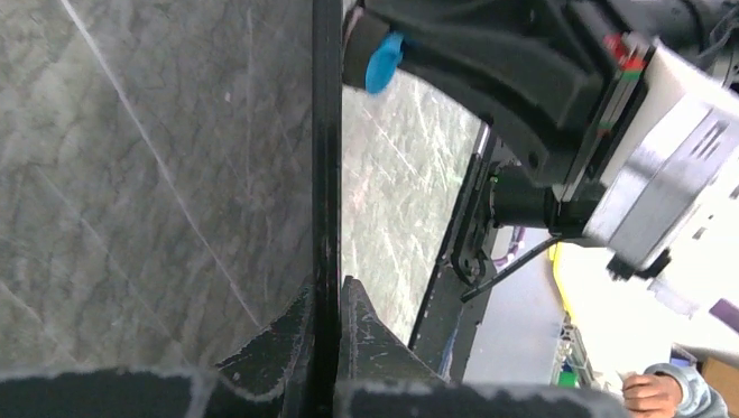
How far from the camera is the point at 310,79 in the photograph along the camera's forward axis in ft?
0.937

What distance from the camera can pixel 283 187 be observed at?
27.3cm

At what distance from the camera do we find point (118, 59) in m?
0.193

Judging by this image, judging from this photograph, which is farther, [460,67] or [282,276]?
[282,276]

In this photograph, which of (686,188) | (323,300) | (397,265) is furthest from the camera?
(397,265)

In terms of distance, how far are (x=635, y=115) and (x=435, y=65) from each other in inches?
3.57

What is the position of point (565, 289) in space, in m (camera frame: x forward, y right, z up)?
(0.805, 0.326, -0.135)

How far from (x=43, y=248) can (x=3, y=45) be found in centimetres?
7.1

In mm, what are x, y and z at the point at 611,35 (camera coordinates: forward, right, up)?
(187, 91, 66)

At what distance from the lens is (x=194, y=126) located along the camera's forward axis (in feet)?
0.734

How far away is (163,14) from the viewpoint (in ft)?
0.682

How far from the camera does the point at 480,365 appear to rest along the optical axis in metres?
0.533

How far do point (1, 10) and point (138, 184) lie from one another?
0.074m

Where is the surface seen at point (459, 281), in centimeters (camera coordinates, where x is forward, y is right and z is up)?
(47.1, 8.7, -7.1)

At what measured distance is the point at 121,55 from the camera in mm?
194

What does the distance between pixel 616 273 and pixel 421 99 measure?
251 mm

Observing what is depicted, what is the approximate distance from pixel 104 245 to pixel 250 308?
0.088 meters

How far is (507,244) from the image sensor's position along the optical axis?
0.562 m

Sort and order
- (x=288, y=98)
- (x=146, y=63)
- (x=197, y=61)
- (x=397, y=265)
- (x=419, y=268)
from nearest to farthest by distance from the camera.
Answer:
(x=146, y=63) < (x=197, y=61) < (x=288, y=98) < (x=397, y=265) < (x=419, y=268)

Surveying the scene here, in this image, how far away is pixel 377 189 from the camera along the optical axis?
1.148ft

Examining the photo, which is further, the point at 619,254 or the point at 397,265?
the point at 397,265

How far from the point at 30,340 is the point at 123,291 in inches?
1.47

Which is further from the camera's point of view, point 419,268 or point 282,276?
point 419,268
